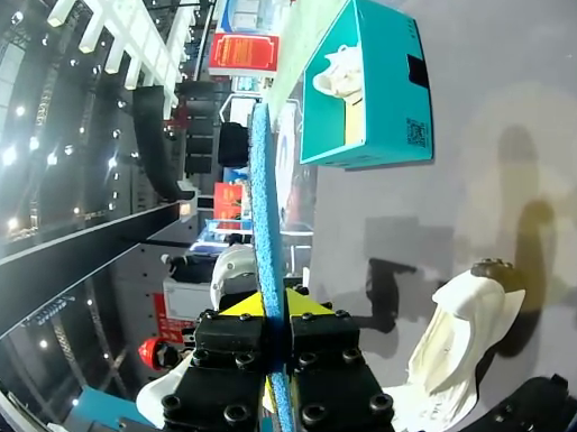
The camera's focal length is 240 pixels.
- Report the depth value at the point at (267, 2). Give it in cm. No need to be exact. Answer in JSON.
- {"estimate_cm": 505}
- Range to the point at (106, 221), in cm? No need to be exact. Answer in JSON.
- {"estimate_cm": 557}
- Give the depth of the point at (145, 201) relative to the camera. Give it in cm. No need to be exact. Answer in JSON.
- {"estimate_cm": 701}
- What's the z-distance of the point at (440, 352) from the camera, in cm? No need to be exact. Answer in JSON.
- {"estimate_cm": 23}
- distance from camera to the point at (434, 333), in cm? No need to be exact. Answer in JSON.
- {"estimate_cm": 22}
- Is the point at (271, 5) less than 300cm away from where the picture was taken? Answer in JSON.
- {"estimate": false}
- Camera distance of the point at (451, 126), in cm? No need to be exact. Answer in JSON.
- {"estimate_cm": 29}
